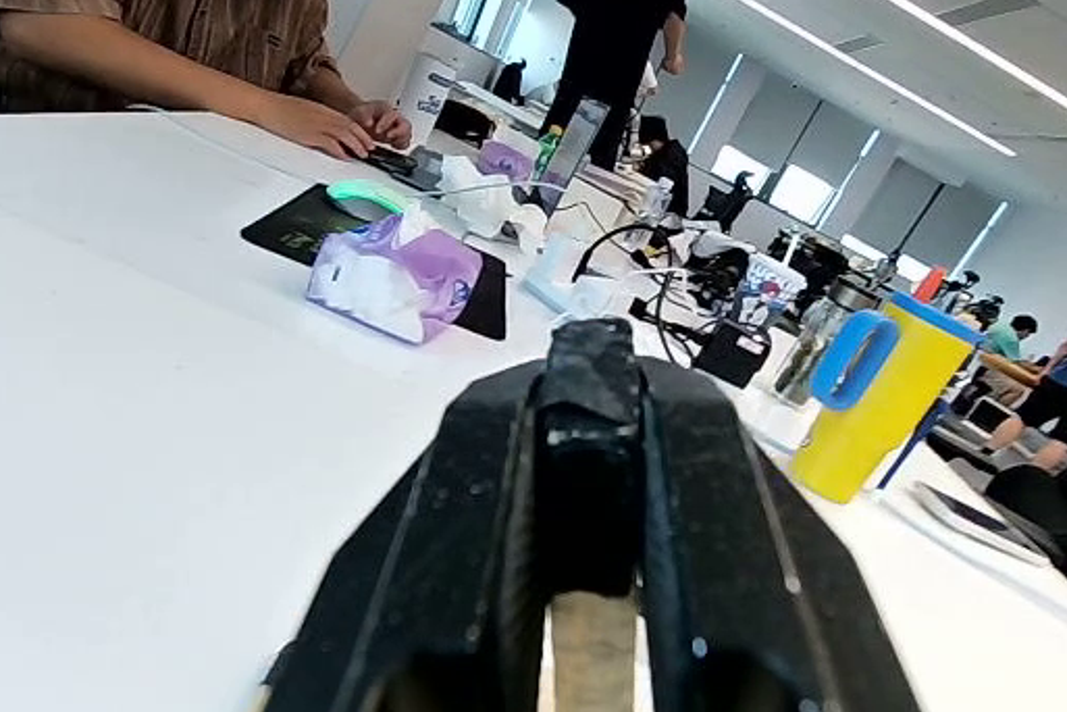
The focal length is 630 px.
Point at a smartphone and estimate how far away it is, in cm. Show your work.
Position in the image: (957, 515)
Edges: (914, 495), (1044, 555)
Size in pixels = sqrt((1044 - 914)^2 + (555 - 495)^2) = 143 px
Real size ≈ 17.5 cm
Distance = focal length * real size / size in pixels = 630 * 17.5 / 143 = 77.1 cm
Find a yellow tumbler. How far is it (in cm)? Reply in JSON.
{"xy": [893, 359], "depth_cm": 57.5}
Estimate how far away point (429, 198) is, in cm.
93.5
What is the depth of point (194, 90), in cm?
77.8
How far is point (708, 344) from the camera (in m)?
0.811
